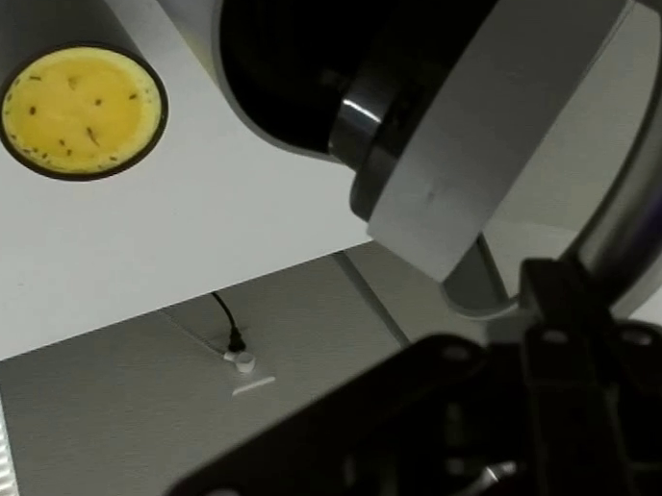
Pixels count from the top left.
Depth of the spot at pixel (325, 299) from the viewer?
126.9 centimeters
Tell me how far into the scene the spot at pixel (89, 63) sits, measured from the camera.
41.4 centimeters
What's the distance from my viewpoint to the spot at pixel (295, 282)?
127.8 centimeters
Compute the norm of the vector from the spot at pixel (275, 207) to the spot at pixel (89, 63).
28.4 centimeters
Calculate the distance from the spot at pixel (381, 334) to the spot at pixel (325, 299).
11.8 centimeters
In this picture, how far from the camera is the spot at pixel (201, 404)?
113.2 centimeters
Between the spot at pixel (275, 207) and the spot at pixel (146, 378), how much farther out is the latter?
47.2 centimeters
